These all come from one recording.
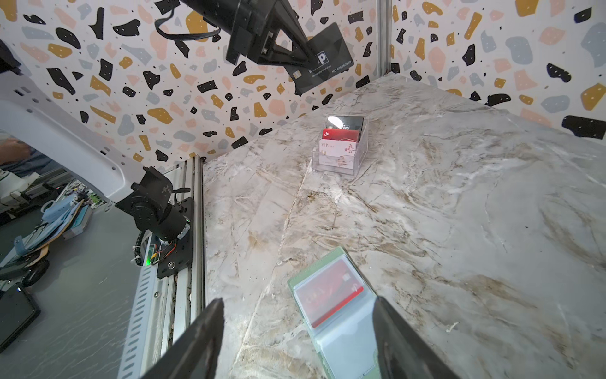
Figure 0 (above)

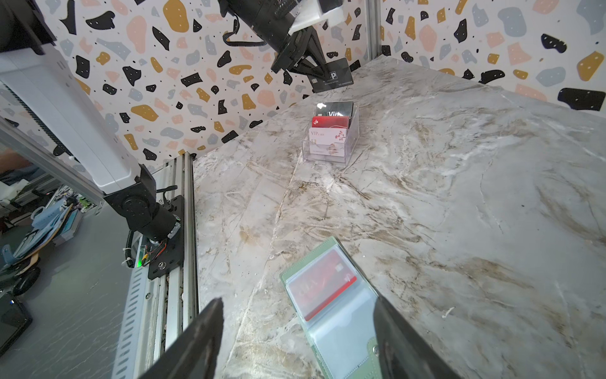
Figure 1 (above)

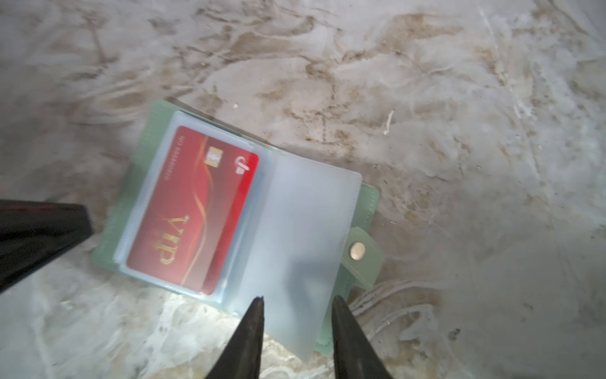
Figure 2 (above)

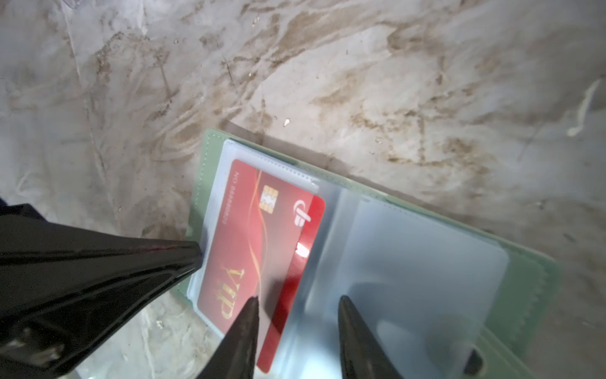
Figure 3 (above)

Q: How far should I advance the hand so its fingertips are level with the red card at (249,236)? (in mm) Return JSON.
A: {"value_mm": 23}
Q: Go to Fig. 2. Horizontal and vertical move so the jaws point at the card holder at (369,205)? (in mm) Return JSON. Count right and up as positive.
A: {"right_mm": 51, "up_mm": 10}
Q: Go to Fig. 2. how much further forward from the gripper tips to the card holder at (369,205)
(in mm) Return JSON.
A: {"value_mm": 65}
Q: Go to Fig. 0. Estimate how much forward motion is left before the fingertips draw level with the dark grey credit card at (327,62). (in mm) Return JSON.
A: {"value_mm": 253}
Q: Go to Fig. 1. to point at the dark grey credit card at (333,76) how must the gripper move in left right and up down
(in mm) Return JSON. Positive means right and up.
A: {"right_mm": 72, "up_mm": 82}
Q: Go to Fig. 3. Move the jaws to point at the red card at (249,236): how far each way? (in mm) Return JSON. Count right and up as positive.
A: {"right_mm": -23, "up_mm": 19}
